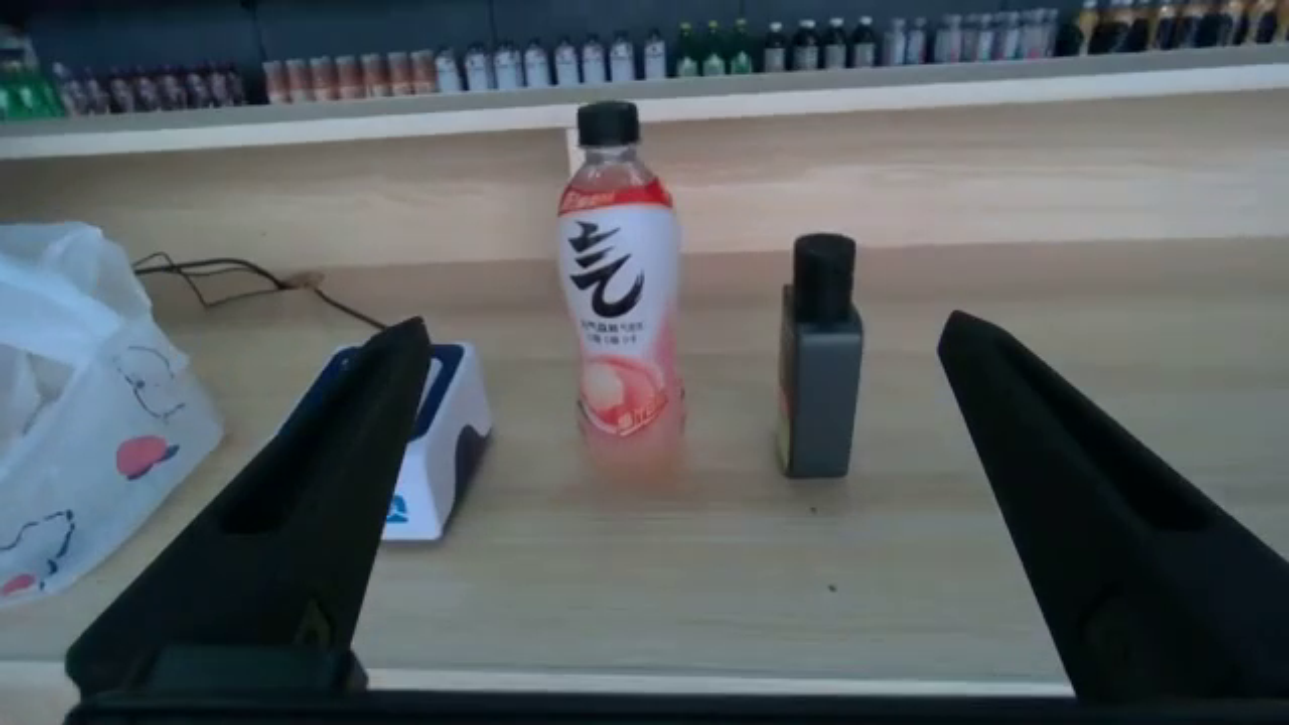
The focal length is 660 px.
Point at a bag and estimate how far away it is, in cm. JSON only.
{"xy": [109, 421], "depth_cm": 37.2}
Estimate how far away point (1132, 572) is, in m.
0.072
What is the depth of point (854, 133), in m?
0.609
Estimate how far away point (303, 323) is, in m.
0.604
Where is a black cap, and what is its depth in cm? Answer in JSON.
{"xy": [611, 117], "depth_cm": 30.4}
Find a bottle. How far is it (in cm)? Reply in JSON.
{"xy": [619, 230], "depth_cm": 31.0}
